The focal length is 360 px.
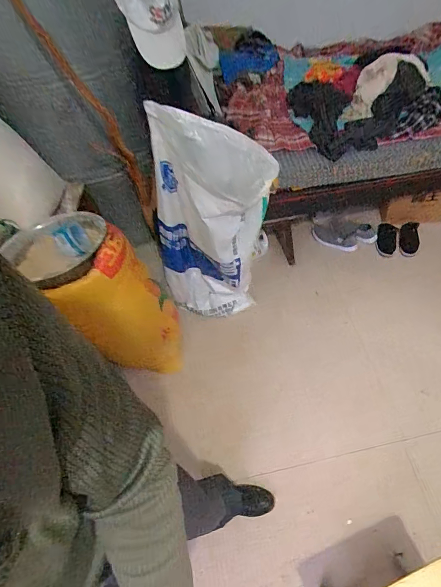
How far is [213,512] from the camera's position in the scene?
3.313 ft

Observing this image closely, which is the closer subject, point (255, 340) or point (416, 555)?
point (416, 555)

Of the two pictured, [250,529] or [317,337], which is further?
[317,337]

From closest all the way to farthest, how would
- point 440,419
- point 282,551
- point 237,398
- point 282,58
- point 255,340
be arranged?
point 282,551
point 440,419
point 237,398
point 255,340
point 282,58

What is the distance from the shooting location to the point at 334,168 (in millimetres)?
1685

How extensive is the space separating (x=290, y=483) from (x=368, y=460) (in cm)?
32.2

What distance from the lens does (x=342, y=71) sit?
2.268 metres

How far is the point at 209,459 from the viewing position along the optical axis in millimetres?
1430

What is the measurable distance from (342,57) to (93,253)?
6.791ft

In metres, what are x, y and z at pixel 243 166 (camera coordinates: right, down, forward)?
(0.103, -0.470, 1.439)

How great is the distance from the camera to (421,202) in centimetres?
194.9

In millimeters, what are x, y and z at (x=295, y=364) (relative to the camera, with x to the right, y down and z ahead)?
(383, 363, 1729)

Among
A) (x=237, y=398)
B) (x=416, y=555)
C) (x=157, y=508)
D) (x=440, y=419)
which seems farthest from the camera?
(x=237, y=398)

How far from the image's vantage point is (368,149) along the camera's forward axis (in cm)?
178.7

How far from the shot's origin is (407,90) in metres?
1.867

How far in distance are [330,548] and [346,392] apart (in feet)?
2.149

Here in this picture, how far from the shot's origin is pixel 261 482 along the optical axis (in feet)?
4.329

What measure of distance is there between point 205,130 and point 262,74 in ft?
4.528

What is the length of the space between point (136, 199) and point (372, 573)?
1.700 metres

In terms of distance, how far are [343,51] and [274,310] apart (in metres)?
1.748

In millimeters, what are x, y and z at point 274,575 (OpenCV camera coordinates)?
(184, 968, 1102)

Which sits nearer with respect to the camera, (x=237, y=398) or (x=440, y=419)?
(x=440, y=419)

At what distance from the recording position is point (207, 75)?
2071 mm
